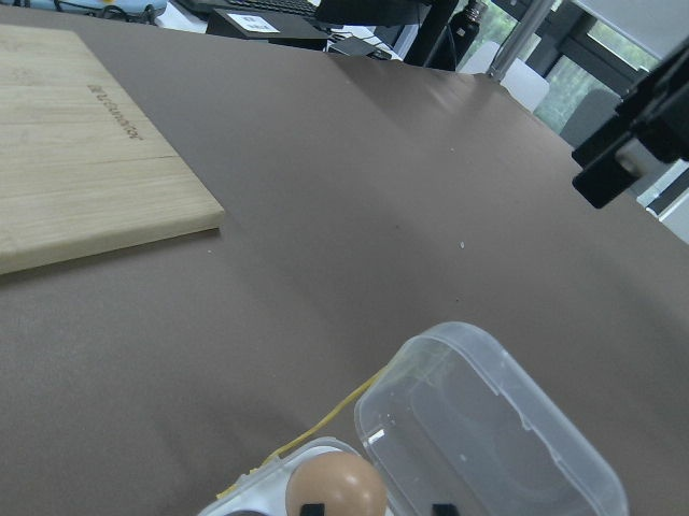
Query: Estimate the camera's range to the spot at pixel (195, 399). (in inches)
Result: 11in
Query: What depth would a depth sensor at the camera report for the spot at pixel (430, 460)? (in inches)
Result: 10in
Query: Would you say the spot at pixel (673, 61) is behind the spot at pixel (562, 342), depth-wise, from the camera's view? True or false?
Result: False
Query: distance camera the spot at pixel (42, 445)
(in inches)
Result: 9in
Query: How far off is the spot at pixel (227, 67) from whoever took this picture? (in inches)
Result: 23in
